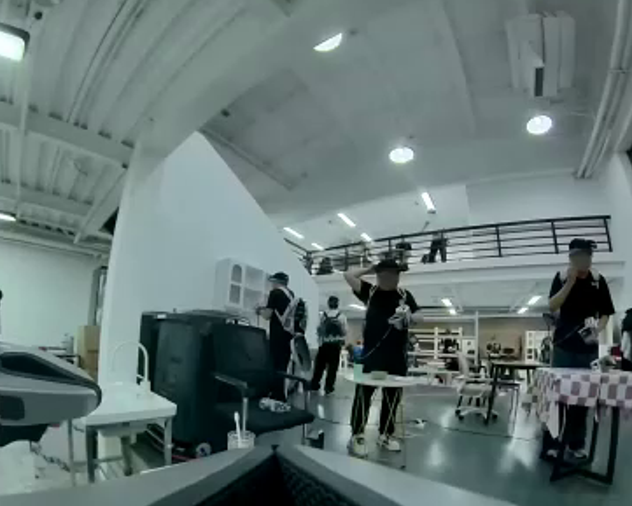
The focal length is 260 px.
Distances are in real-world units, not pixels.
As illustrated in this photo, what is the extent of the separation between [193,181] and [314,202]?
5.17 metres

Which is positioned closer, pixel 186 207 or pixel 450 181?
pixel 186 207

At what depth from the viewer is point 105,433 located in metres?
0.83

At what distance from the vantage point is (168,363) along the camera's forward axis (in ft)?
5.45

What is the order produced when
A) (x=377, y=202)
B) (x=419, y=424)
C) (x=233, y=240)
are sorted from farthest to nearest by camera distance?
(x=377, y=202), (x=233, y=240), (x=419, y=424)

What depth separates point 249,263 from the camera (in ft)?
12.92

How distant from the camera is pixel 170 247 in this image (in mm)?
2816

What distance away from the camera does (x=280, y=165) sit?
755.5 cm

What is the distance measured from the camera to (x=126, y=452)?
3.371 ft

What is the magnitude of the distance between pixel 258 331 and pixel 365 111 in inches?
216.89

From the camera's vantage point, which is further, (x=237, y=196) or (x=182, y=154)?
(x=237, y=196)

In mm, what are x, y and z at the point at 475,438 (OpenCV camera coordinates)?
(1737, 1793, 2132)

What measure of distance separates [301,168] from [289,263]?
3787mm

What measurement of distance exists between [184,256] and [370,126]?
16.979 ft

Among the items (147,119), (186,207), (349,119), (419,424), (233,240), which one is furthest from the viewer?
(349,119)

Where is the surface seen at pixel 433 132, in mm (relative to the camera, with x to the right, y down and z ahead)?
(2738, -2871, 6045)

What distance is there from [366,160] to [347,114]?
157.5 cm

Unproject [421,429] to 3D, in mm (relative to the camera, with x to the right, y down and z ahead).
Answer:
(1234, 1870, 2430)

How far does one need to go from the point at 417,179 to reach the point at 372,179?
1.22 meters

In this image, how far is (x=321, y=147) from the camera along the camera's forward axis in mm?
6915

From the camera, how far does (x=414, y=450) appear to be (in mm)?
1880

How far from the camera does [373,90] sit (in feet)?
17.00

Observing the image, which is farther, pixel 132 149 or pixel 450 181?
pixel 450 181
